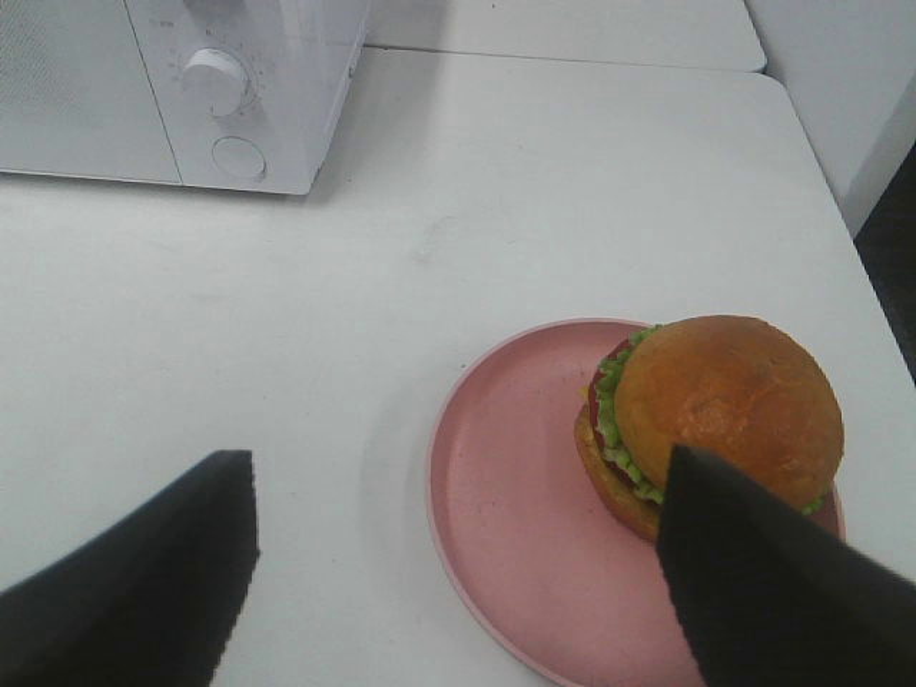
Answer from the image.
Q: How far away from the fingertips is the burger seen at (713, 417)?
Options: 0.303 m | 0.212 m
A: 0.212 m
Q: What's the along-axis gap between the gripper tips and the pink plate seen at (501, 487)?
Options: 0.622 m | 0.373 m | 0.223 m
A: 0.223 m
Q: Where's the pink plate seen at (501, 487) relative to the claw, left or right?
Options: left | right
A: right
